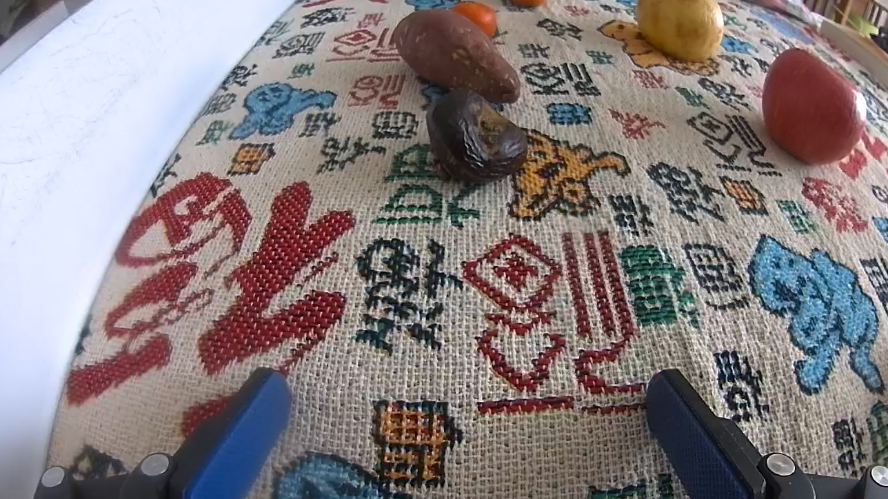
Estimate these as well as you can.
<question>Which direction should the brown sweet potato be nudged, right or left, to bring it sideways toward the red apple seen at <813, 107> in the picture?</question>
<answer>right</answer>
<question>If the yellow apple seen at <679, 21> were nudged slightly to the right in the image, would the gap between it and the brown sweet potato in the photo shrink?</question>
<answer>no</answer>
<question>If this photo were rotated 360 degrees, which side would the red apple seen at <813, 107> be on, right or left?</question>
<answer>right</answer>
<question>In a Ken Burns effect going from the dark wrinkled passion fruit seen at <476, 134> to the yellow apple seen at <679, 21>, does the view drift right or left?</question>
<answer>right</answer>
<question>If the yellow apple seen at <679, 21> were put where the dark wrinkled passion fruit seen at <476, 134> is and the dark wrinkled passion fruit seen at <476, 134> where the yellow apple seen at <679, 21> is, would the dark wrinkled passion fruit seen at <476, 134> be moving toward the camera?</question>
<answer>no</answer>
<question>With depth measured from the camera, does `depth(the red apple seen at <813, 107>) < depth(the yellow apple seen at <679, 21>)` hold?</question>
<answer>yes</answer>
